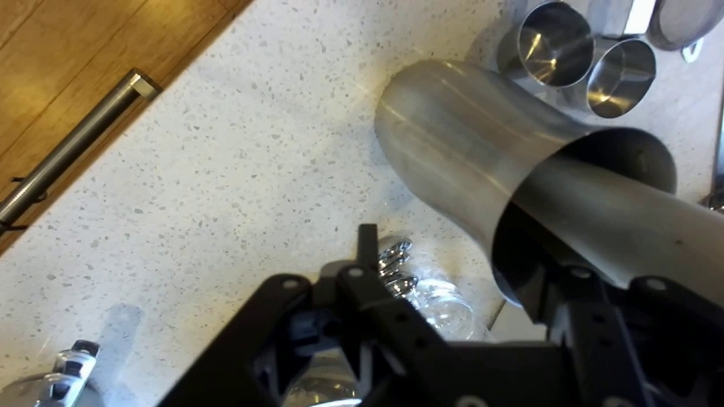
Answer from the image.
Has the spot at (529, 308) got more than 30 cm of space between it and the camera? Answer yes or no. no
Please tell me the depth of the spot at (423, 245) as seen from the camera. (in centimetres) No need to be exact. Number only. 35
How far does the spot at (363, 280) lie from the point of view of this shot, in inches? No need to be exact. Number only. 5
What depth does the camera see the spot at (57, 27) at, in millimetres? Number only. 982
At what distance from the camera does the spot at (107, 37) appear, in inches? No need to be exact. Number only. 40
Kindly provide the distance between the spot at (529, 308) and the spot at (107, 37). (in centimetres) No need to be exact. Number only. 120
